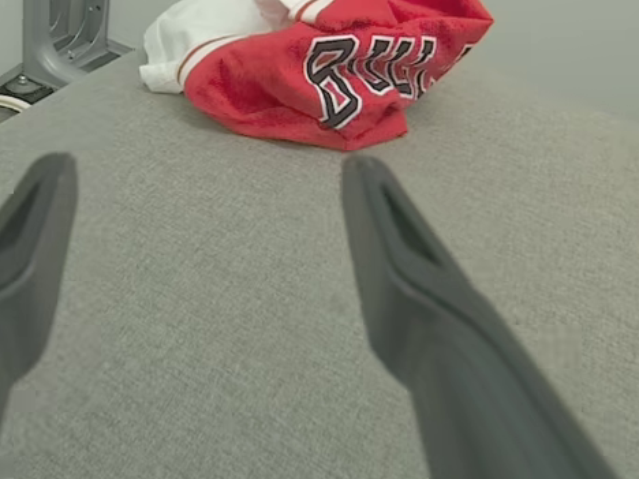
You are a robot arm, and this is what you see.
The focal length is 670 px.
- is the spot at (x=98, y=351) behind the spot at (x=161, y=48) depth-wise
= no
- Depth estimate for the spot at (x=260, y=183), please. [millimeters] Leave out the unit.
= 325
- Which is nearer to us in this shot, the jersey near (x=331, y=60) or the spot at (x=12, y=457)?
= spot at (x=12, y=457)
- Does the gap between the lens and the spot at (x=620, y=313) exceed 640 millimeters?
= no
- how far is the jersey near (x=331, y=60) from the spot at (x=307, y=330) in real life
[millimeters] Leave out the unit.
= 144
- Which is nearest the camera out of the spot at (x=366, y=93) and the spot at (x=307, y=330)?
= spot at (x=307, y=330)
